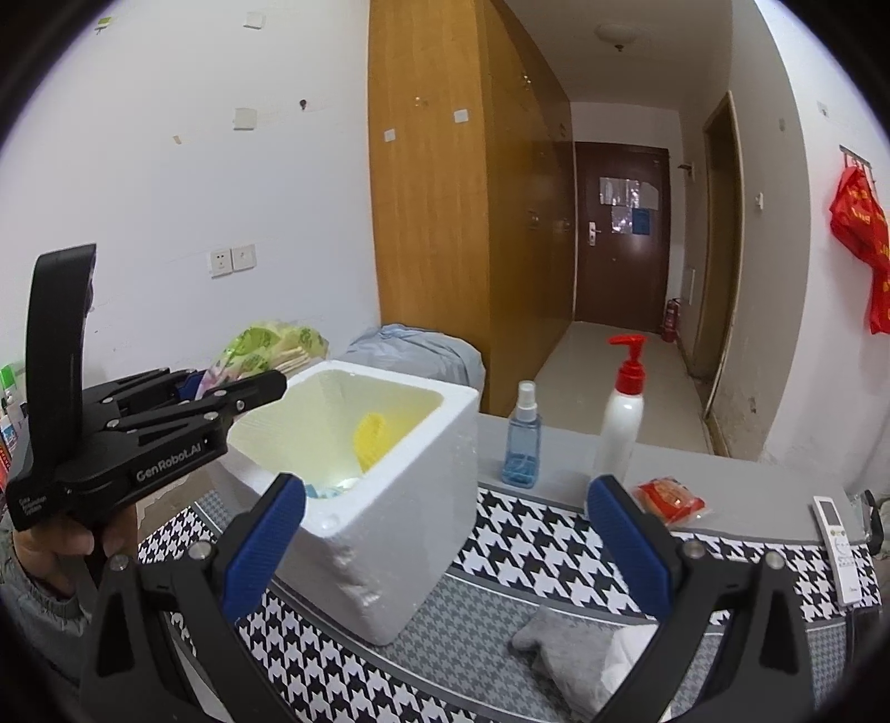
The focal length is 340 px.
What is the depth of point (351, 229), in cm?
139.0
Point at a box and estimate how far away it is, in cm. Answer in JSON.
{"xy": [390, 529], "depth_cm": 18.5}
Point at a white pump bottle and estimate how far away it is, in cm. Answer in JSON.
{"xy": [621, 417], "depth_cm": 27.8}
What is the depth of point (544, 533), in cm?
32.1
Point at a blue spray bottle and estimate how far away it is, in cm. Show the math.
Position in the image: (522, 440)
Edge pixels: (507, 431), (540, 436)
Apparent span = sqrt((540 - 507)^2 + (436 - 431)^2) = 33 px
Actual span ≈ 3.8 cm
Distance = focal length * actual span / apparent span = 340 * 3.8 / 33 = 39.2 cm
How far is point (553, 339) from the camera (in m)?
2.723
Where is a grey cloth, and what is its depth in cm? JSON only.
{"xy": [562, 645], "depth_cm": 17.2}
